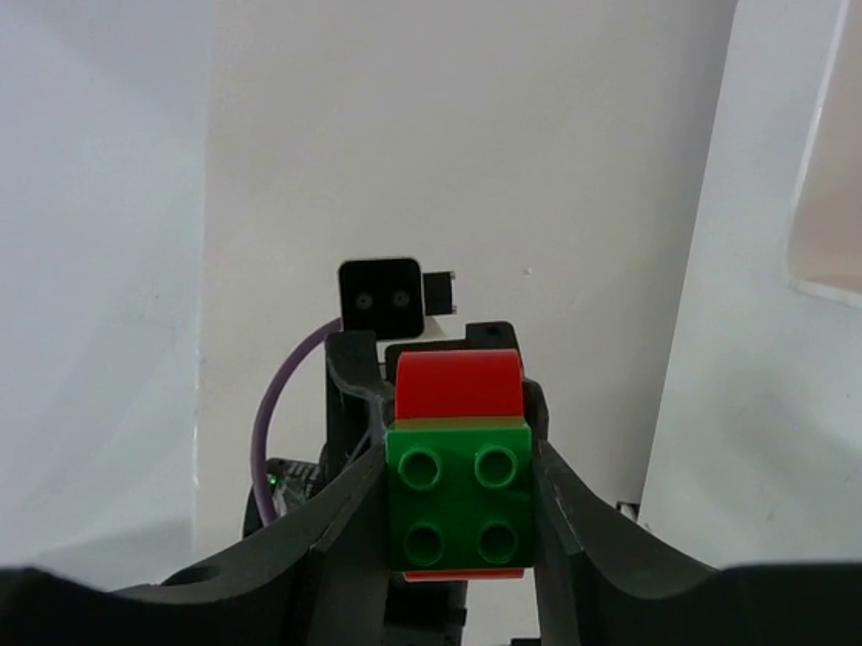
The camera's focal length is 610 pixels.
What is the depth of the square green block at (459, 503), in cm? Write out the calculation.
Actual size ≈ 3.1 cm
Edge pixels: (458, 420), (461, 568)
Size in the image = √((461 − 458)² + (568 − 420)²) = 148 px
Distance from the camera = focal length × actual size ÷ size in the image = 610 × 3.1 ÷ 148 = 12.8 cm
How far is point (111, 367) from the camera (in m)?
0.78
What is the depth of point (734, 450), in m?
0.47
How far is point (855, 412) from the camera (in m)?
0.32
